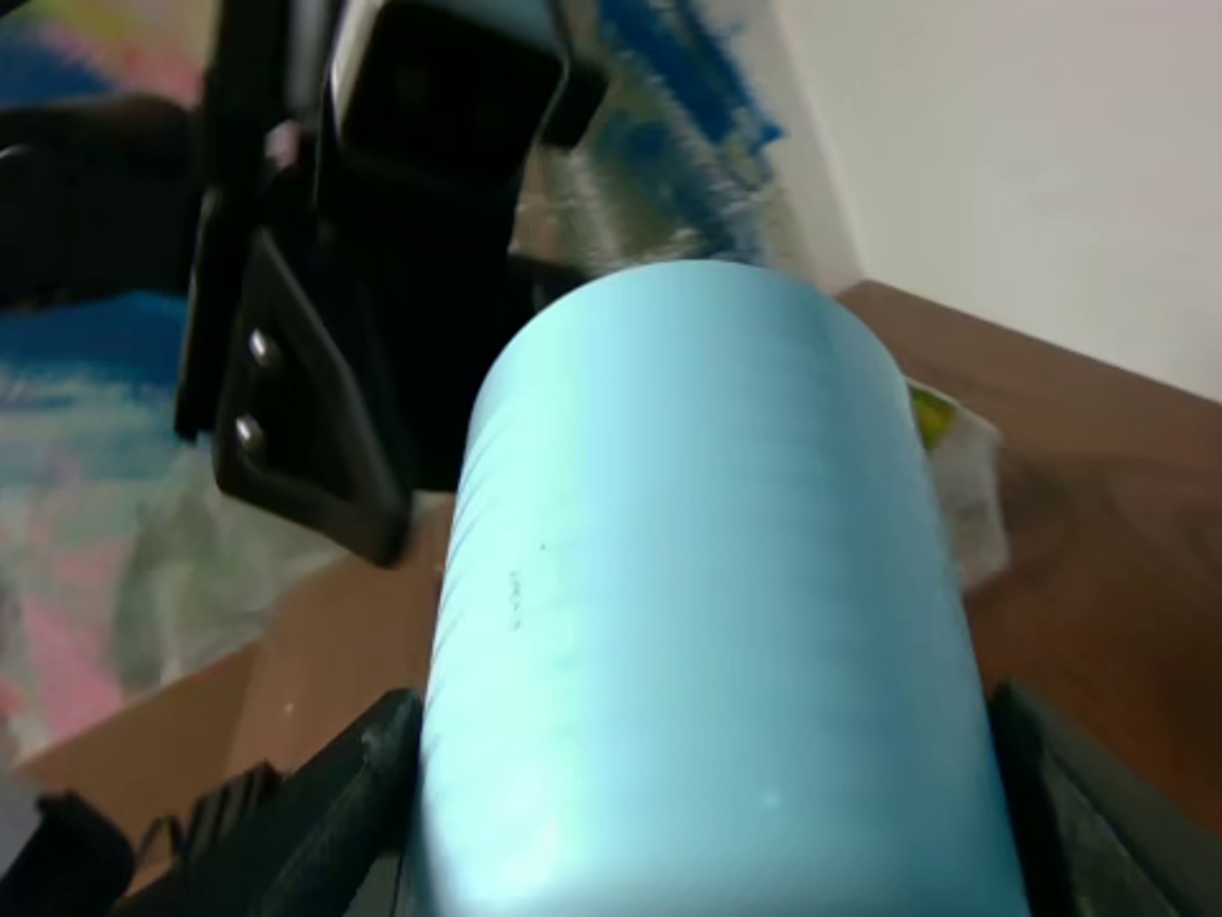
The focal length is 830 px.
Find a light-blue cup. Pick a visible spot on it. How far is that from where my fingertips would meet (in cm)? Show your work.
Where the fingertips would meet: pixel (720, 757), depth: about 9.5 cm
Light-blue cup: pixel (706, 747), depth: about 7.0 cm
Forward = object depth - fingertip depth = 7.0 - 9.5 = -2.5 cm
Right of the fingertips: about -0.1 cm
Down from the fingertips: about -1.0 cm
Straight-line distance = sqrt(forward^2 + right^2 + down^2) = sqrt((-2.5)^2 + (-0.1)^2 + (-1.0)^2) = 2.7 cm
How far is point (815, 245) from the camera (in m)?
1.02
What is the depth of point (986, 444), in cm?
48.8
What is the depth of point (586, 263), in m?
0.94
